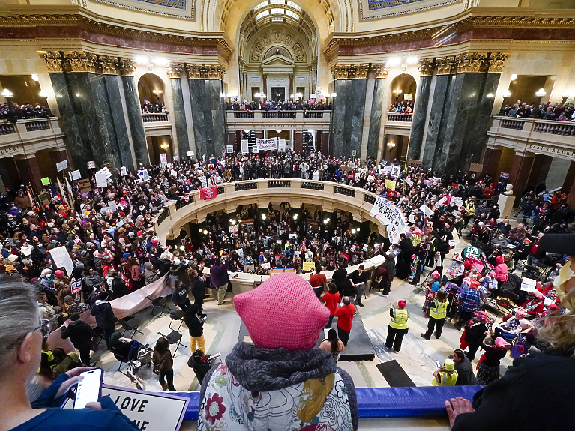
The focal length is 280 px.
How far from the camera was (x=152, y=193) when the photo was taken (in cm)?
1549

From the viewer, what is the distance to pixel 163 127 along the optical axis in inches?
884

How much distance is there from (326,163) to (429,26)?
11.0 metres

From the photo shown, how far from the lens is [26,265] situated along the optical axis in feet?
29.0

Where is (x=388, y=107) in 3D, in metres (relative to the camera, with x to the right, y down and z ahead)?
(8.09, -8.65, 22.85)

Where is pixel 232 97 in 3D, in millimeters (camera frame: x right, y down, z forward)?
(-5480, -11648, 27954)

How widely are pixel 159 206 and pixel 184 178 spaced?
3522 mm

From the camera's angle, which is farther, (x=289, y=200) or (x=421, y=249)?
(x=289, y=200)

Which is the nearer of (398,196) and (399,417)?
(399,417)

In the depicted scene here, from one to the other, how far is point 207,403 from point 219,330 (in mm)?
6583

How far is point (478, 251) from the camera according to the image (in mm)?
8738

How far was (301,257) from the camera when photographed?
1496 cm

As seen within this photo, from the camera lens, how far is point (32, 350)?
113 cm

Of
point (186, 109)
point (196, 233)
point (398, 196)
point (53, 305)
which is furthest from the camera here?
point (186, 109)

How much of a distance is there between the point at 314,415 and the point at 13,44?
24240 mm

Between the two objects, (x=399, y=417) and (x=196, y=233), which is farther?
(x=196, y=233)

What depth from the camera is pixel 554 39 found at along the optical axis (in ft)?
55.2

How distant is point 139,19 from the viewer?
1971cm

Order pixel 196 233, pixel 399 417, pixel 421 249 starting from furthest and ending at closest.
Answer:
pixel 196 233 > pixel 421 249 > pixel 399 417

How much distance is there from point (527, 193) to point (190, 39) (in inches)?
960

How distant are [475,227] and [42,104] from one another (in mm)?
26227

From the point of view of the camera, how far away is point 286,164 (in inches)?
799

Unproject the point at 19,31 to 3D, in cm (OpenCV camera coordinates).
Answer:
(-1517, -1041, 1597)
